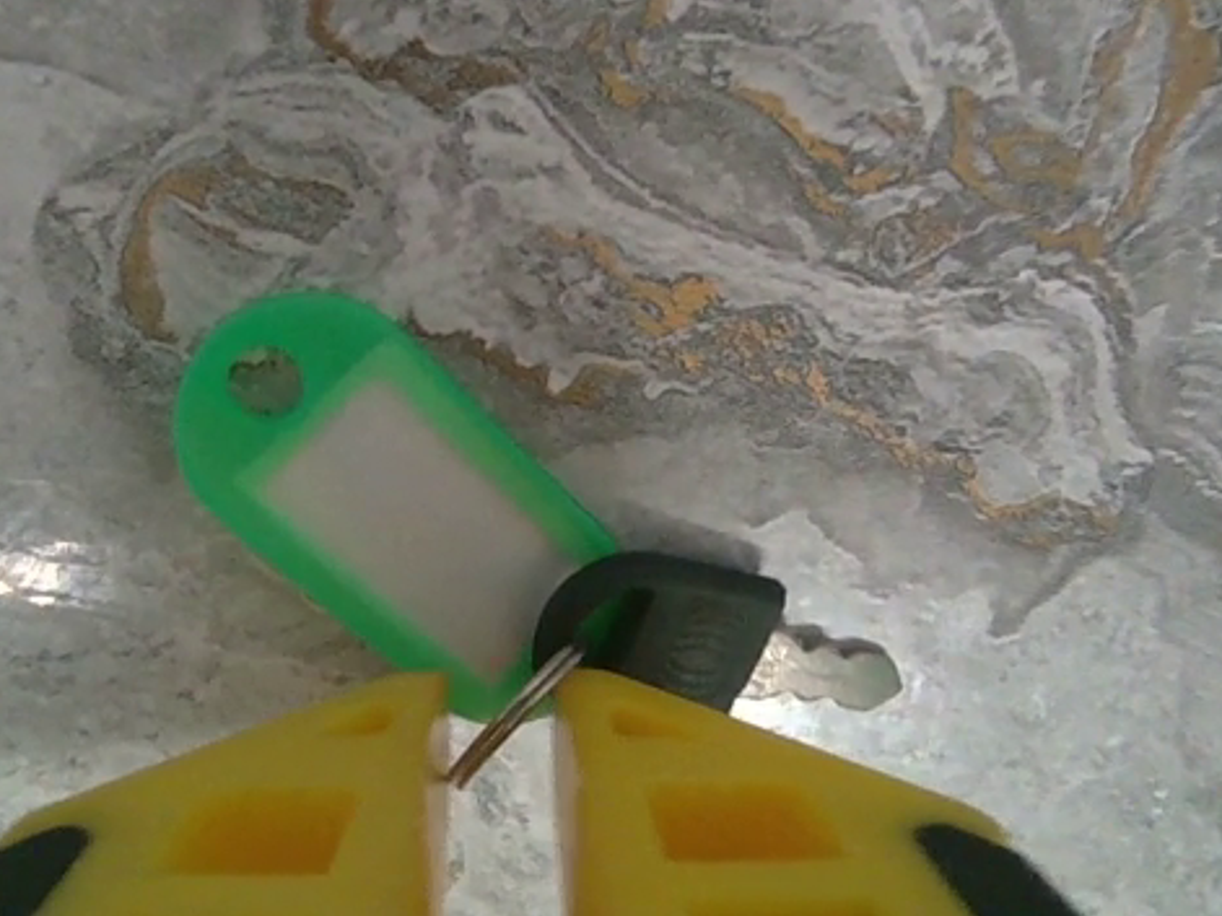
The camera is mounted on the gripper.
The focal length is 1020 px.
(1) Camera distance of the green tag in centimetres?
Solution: 8.6
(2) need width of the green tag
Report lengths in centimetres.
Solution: 2.2
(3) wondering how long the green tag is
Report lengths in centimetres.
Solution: 4.0
